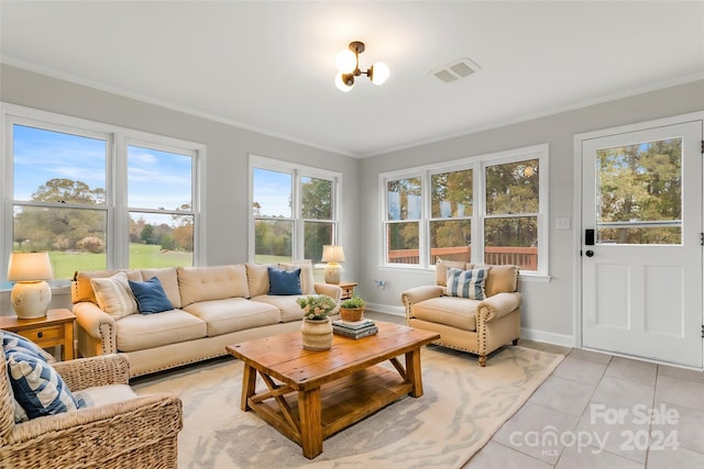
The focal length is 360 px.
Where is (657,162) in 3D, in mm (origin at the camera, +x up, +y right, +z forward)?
(676, 2844, 3352)

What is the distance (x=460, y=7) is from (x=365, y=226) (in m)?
3.93

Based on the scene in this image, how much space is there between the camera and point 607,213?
3615mm

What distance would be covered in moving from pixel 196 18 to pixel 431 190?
3.65 meters

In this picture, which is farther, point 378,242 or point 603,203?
point 378,242

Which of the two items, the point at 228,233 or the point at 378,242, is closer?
the point at 228,233

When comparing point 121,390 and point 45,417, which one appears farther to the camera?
point 121,390

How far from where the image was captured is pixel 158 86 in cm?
334

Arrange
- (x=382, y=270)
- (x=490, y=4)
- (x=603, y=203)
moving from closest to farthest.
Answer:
(x=490, y=4) → (x=603, y=203) → (x=382, y=270)

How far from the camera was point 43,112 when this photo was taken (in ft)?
9.96

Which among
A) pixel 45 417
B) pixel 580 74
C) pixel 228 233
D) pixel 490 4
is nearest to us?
pixel 45 417

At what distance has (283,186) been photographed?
5012mm

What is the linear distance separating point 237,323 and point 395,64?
264 cm

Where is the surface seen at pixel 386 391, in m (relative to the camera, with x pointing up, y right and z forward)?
(-1.10, 0.24, 2.52)

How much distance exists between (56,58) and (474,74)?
338 centimetres

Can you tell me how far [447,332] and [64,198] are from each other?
149 inches

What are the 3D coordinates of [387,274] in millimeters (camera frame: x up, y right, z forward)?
(-611, 551, 5547)

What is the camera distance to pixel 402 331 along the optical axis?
9.20 feet

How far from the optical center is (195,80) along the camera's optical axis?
322 centimetres

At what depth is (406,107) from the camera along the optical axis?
3836mm

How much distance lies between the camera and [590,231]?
3676 millimetres

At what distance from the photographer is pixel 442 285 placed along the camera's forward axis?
433cm

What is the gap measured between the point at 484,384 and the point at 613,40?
2.70 meters
